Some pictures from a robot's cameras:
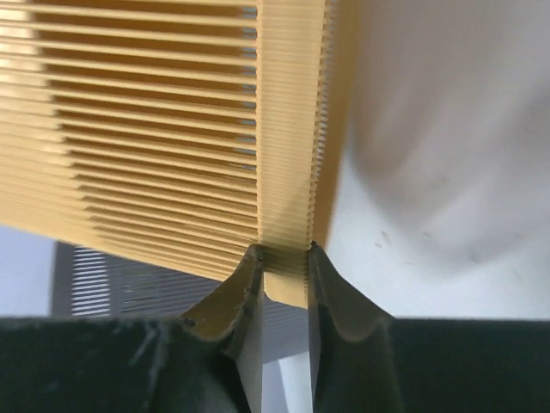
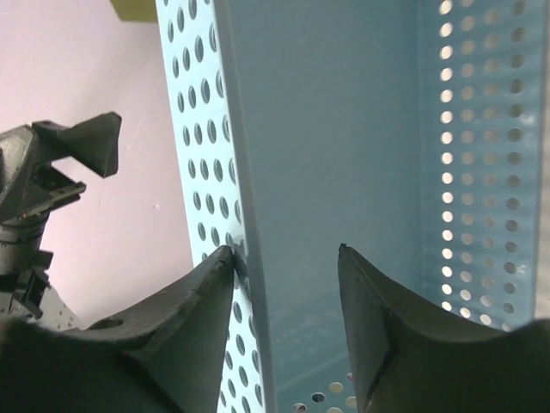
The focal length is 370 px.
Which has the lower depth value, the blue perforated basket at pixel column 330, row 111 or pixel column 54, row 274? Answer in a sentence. The blue perforated basket at pixel column 330, row 111 is nearer the lens.
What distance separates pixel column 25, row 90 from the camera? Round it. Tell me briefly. 72 centimeters.
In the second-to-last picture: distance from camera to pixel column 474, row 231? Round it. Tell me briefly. Depth: 21 centimeters.
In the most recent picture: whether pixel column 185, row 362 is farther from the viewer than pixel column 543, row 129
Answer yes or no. no
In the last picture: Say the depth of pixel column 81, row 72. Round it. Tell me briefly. Approximately 74 centimeters.
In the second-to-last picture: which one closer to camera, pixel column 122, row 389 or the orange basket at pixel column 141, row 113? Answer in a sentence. The nearer one is pixel column 122, row 389.
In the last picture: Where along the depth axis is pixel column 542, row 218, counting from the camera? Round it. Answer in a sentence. Its depth is about 22 centimeters.
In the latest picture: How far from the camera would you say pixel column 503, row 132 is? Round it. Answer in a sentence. That's 21 centimeters.
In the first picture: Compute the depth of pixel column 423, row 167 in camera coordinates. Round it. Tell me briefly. Roughly 25 centimeters from the viewpoint.
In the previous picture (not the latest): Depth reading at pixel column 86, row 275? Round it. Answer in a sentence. I'd estimate 40 centimeters.
